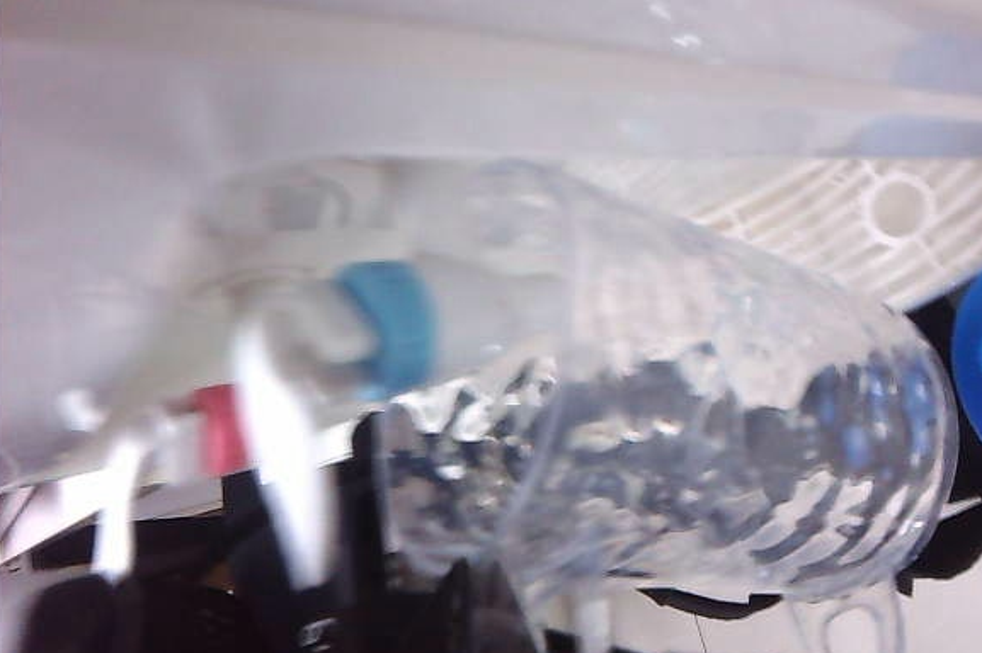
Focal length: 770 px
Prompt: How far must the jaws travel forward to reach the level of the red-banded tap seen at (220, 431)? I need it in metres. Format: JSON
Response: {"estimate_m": 0.088}

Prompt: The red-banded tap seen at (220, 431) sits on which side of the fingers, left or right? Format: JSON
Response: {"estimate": "left"}

